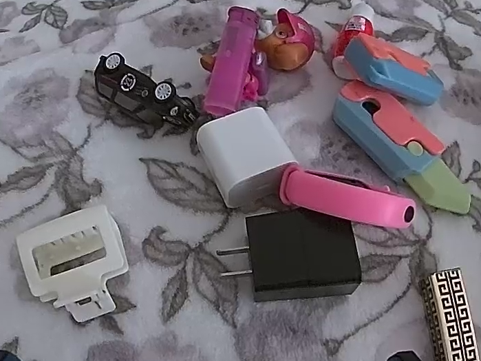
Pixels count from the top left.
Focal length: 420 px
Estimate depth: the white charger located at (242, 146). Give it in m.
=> 0.216
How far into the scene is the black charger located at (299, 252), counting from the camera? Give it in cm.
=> 19.1
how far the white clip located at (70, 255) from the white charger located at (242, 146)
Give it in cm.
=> 10.4
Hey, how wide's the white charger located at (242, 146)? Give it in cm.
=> 4.2
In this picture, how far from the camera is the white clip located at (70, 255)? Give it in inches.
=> 8.1
